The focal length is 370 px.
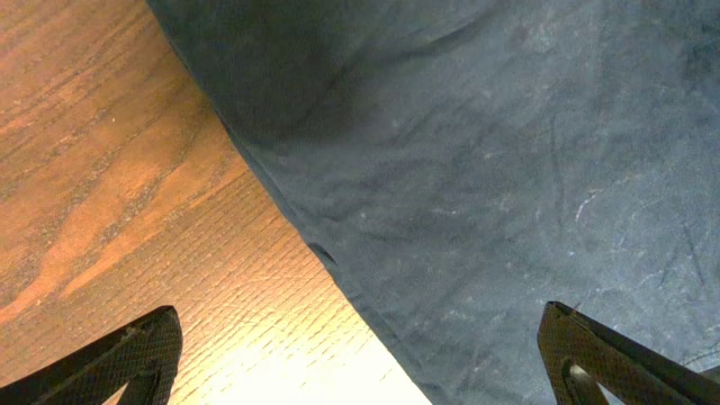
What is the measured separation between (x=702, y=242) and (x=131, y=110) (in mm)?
347

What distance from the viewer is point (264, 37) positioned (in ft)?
0.64

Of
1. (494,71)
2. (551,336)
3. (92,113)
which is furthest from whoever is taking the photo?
(494,71)

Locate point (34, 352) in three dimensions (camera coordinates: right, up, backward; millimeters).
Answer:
(-163, -77, -183)

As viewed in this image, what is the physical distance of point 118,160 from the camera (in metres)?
0.19

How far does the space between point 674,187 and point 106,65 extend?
1.098 feet

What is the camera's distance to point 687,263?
23.0 cm

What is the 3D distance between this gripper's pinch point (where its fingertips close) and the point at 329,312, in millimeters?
116

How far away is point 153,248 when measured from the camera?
19.1 centimetres

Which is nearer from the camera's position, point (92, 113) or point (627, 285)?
point (92, 113)

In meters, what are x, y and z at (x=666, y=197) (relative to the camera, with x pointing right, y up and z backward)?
(0.193, 0.002, -0.225)

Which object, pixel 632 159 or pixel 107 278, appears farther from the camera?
pixel 632 159

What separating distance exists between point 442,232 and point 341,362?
0.09 m

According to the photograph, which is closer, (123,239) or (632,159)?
(123,239)

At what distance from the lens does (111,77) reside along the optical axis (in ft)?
0.61

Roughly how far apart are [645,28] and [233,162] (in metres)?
0.26

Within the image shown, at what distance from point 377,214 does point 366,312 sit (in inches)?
2.22

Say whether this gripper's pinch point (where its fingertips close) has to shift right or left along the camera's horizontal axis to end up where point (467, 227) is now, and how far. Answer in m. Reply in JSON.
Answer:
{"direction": "right", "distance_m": 0.064}

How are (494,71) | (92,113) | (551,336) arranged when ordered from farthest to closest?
1. (494,71)
2. (92,113)
3. (551,336)

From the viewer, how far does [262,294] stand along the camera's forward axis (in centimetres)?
20.0

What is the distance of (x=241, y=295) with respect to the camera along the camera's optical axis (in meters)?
0.20

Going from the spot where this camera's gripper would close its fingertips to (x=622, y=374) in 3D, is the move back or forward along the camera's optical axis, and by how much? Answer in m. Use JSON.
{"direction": "back", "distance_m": 0.029}

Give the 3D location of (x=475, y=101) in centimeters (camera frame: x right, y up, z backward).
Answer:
(6.8, 5.7, -20.9)

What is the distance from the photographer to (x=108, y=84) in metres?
0.19

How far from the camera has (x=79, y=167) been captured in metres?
0.18

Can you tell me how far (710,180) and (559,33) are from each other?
0.441ft

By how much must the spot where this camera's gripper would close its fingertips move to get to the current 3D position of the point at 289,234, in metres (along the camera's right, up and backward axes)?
(-0.037, 0.016, -0.107)
